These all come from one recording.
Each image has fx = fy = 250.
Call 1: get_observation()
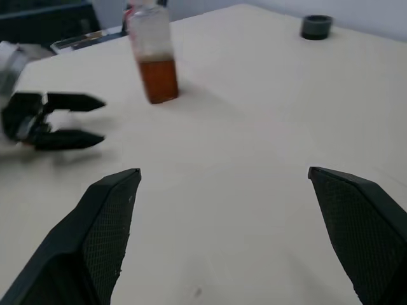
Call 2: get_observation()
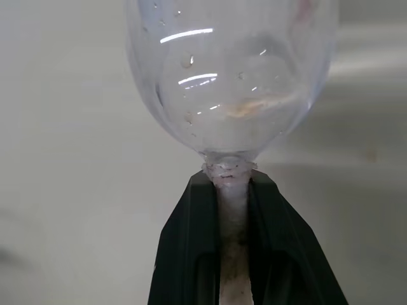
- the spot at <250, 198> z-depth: 7.4 centimeters.
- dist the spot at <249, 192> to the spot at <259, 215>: 1.1 centimeters.
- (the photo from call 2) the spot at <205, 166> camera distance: 8.2 centimeters.
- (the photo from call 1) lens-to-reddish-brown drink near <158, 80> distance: 39.7 centimeters.
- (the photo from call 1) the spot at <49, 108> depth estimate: 35.0 centimeters.
